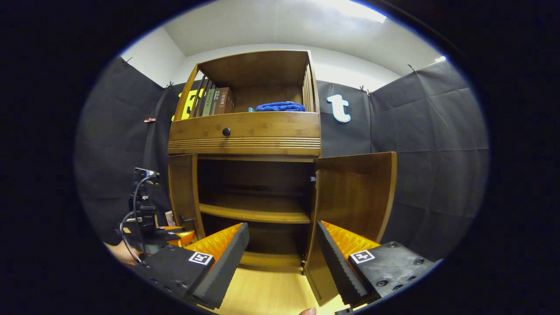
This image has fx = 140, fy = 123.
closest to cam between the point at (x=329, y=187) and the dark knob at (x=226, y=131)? The point at (x=329, y=187).
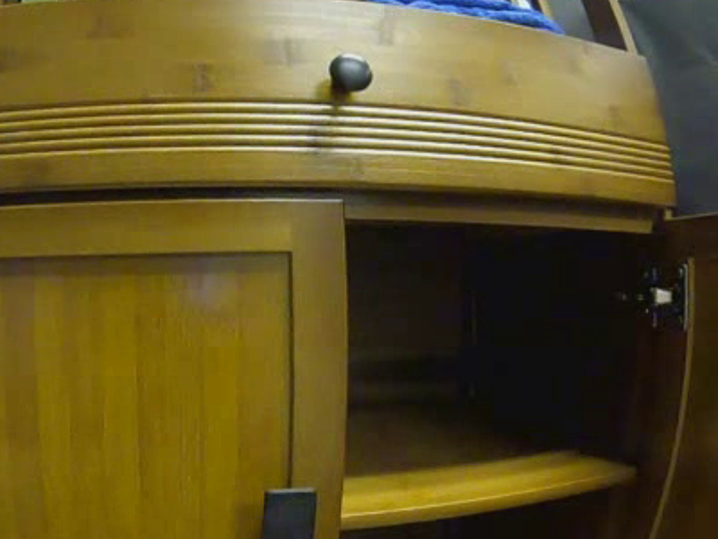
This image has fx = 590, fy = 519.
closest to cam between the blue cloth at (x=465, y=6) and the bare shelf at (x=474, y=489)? The bare shelf.
